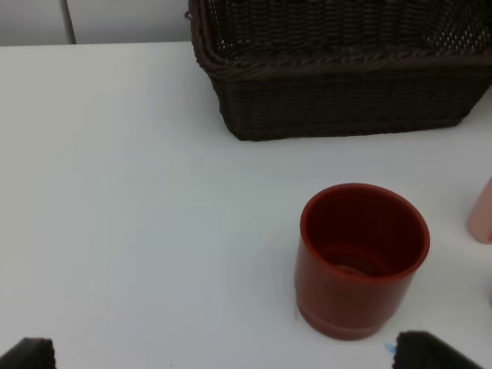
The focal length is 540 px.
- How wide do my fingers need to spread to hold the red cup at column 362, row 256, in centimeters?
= 7.9
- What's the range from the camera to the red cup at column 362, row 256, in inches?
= 17.4
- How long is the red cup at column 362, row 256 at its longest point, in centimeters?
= 11.6
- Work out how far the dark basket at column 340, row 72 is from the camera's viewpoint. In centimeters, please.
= 47.9
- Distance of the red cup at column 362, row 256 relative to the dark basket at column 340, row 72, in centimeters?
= 16.2
